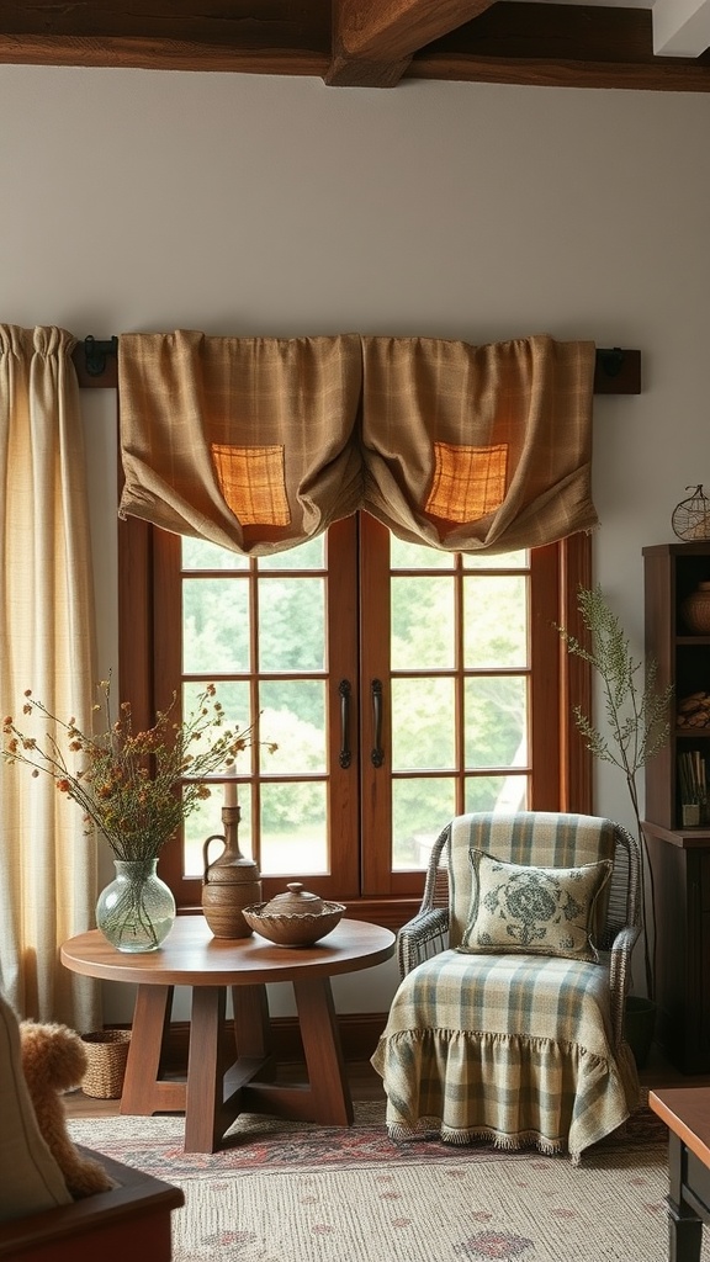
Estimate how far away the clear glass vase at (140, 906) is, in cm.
388.5
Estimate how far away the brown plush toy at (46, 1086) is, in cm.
203.9
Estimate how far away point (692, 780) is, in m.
4.570
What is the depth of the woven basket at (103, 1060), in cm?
424.2
